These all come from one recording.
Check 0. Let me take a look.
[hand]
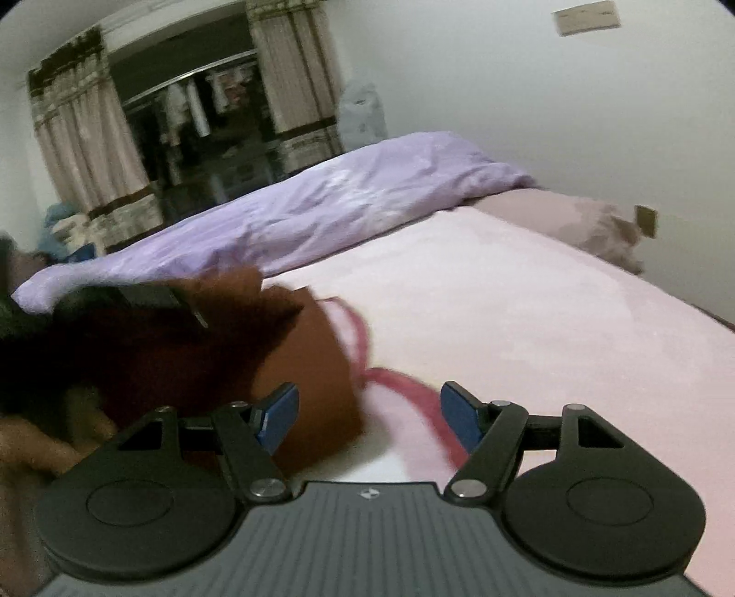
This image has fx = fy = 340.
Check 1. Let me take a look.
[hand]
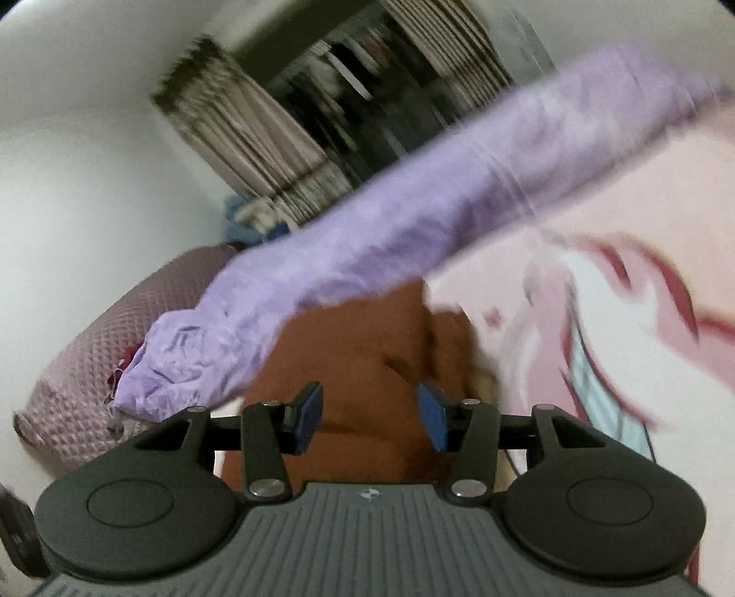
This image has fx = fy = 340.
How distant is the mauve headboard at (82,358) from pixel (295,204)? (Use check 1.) Somewhere around 175.3 centimetres.
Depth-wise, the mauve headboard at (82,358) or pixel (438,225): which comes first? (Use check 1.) Pixel (438,225) is closer.
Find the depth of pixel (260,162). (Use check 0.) It's roughly 306.8 centimetres from the lens.
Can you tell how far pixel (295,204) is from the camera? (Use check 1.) Looks like 234.4 centimetres.
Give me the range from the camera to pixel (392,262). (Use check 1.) Maybe 58.6 centimetres.
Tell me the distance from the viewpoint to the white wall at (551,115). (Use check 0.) The depth is 94.7 centimetres.
